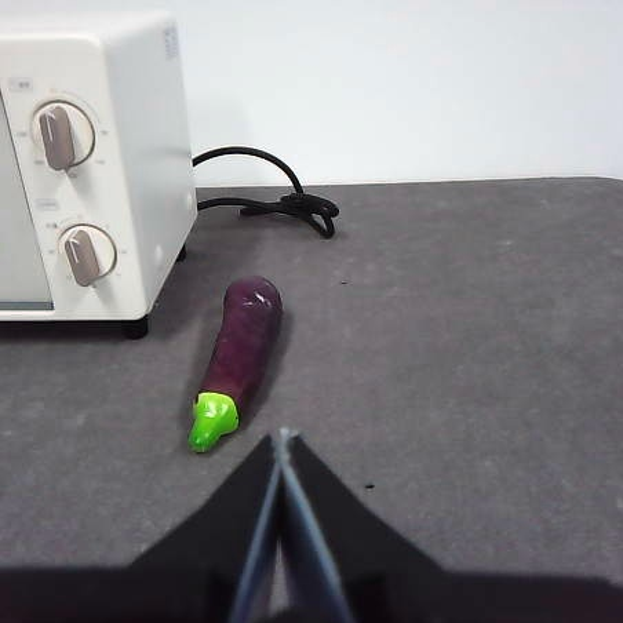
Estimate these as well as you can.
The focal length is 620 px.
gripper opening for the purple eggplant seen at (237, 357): 3 centimeters
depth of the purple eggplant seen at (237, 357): 38 centimeters
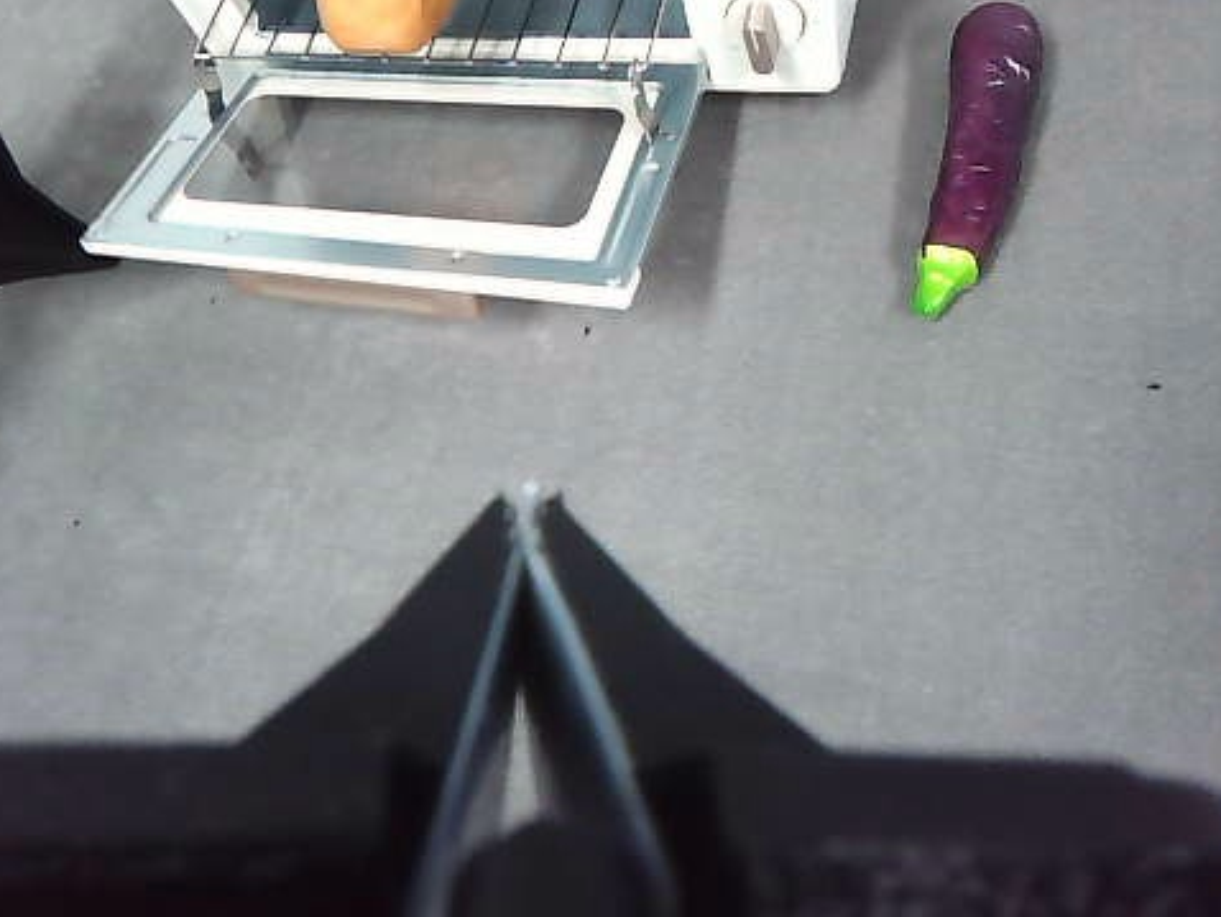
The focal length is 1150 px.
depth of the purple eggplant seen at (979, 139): 53 centimeters
